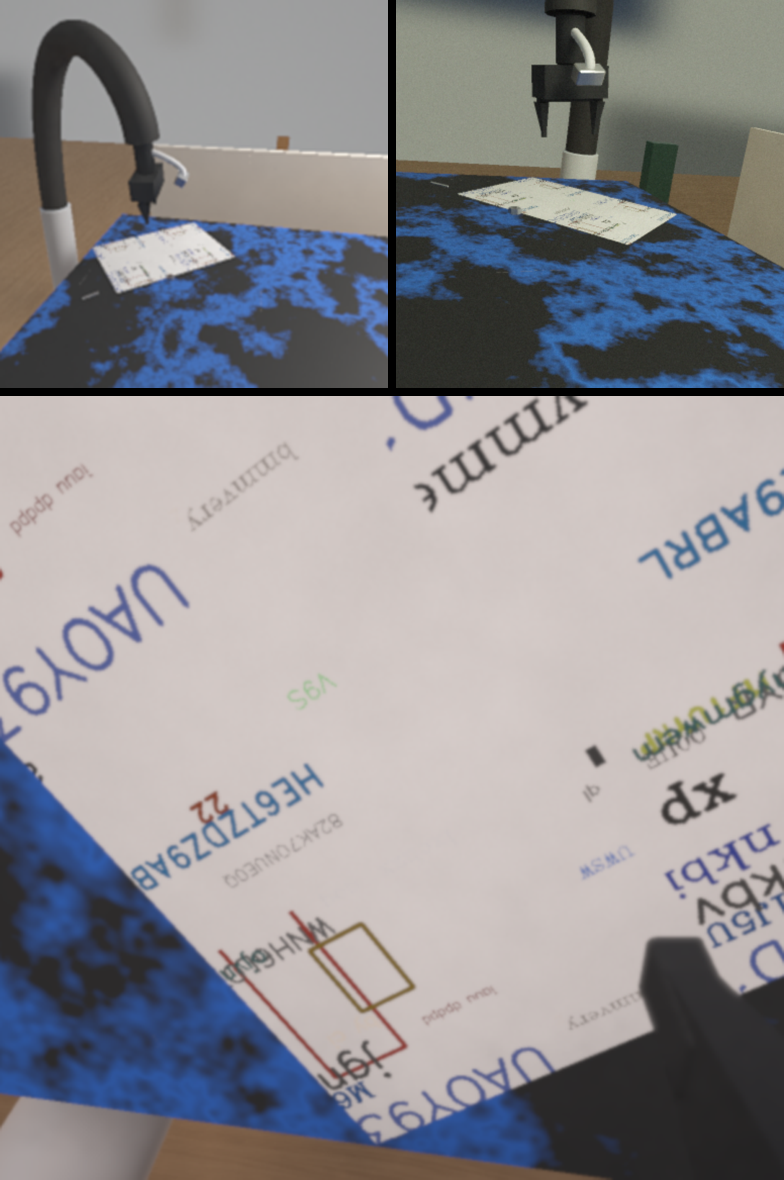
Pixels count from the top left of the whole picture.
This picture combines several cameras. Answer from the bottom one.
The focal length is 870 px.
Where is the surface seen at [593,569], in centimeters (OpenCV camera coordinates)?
(4.5, -4.8, 19.2)

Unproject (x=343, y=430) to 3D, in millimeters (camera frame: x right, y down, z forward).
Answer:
(-10, -76, 185)

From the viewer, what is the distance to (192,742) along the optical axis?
0.731 ft

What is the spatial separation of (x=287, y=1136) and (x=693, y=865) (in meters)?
1.524

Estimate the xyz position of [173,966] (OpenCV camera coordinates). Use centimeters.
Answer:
(-6.4, 5.3, 25.8)

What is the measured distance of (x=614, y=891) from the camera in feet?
0.750

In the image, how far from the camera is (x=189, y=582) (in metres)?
0.204

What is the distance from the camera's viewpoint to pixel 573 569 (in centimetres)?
19.2

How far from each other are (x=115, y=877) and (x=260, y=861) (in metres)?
0.043

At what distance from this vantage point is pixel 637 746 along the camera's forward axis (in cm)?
20.9

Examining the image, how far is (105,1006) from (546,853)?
14.4 centimetres

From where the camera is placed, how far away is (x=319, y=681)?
21.1 centimetres

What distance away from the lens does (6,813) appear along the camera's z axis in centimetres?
24.0

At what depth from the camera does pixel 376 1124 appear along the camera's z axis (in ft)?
0.911

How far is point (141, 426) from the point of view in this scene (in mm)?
189
